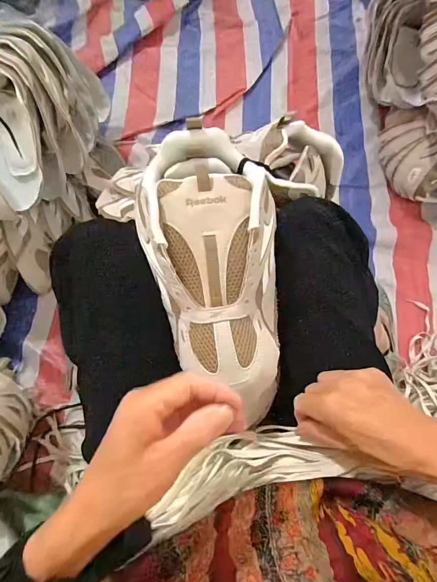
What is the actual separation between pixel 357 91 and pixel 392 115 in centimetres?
14.7

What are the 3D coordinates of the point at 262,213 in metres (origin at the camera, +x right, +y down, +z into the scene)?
(0.040, -0.070, 0.317)

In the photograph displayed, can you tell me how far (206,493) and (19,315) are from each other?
563mm

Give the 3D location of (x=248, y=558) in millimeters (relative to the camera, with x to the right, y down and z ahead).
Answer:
(23, 207, 272)

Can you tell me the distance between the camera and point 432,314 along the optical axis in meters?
0.738

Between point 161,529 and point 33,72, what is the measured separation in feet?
2.250

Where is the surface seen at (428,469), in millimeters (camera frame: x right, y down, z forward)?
(148, 126, 248)

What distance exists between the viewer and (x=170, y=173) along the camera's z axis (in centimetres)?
34.2

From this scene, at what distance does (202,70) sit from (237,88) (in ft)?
0.360

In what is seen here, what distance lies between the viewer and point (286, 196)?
0.415m

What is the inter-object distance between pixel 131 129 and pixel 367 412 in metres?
0.838

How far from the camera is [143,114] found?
897mm

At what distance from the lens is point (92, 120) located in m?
0.688

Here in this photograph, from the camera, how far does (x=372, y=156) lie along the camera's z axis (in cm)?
85.2

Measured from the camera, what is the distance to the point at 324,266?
41.9cm

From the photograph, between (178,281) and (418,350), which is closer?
(178,281)

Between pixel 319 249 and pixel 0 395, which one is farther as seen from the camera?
pixel 0 395

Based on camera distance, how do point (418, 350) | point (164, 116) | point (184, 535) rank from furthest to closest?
1. point (164, 116)
2. point (418, 350)
3. point (184, 535)

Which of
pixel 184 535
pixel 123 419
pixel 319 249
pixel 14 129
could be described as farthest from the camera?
pixel 14 129

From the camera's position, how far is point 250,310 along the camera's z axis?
1.090 ft

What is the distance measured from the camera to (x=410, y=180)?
0.733m

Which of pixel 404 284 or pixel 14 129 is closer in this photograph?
pixel 14 129

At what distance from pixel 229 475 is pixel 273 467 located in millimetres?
42
